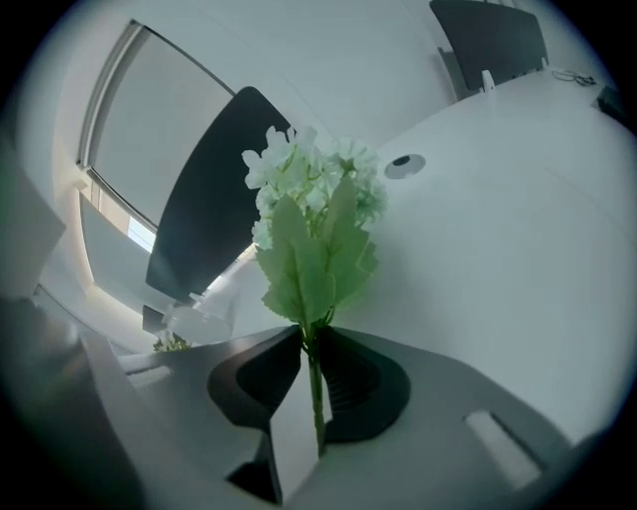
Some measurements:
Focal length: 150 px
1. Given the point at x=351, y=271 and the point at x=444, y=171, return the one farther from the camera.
the point at x=444, y=171
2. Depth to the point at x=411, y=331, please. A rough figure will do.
approximately 0.10 metres
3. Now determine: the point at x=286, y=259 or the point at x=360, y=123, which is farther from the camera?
the point at x=360, y=123
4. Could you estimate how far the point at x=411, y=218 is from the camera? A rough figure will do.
approximately 0.15 metres
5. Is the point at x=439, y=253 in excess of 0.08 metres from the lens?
yes
